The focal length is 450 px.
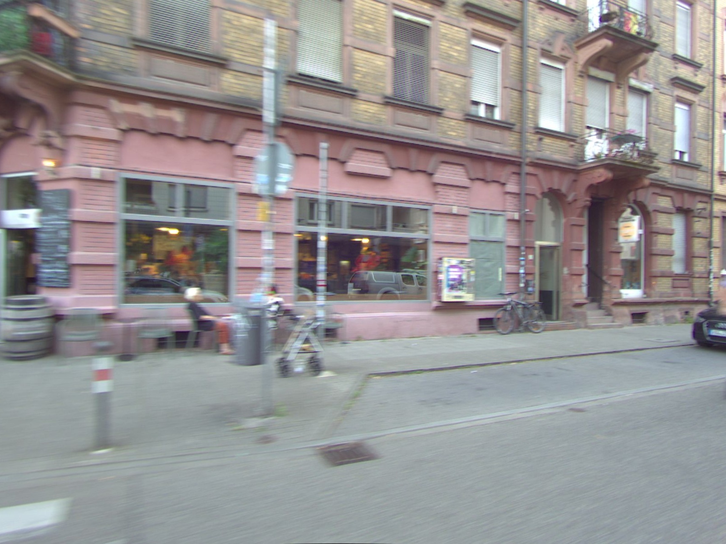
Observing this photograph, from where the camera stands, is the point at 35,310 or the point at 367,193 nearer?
the point at 35,310

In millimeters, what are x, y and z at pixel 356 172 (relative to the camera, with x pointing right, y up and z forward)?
(-152, 2152, 10118)

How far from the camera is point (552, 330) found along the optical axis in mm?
11720

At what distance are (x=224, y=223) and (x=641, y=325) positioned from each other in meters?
12.1

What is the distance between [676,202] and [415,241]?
432 inches

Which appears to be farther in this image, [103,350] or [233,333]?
[103,350]

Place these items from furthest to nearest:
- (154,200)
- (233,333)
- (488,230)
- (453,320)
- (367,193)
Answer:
(154,200) > (488,230) > (453,320) > (367,193) > (233,333)

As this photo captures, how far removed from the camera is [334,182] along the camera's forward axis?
32.2 ft

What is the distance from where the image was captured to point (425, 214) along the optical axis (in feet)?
36.1

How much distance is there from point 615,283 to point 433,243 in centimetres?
699

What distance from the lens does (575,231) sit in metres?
13.4

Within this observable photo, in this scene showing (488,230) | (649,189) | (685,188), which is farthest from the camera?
(685,188)

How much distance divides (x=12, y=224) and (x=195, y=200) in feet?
16.6

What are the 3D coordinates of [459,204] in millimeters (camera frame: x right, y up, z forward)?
(2429, 1632, 11402)

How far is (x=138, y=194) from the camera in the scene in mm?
12711

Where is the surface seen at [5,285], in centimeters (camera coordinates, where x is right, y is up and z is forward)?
(-680, -25, 818)

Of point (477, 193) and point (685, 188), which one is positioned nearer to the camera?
point (477, 193)

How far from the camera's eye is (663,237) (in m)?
15.8

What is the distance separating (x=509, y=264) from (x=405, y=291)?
3.27 meters

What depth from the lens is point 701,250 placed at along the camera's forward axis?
55.2 ft

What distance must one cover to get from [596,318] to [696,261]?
6133 millimetres

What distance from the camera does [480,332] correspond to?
11127 mm

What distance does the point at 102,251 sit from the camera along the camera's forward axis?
747 centimetres
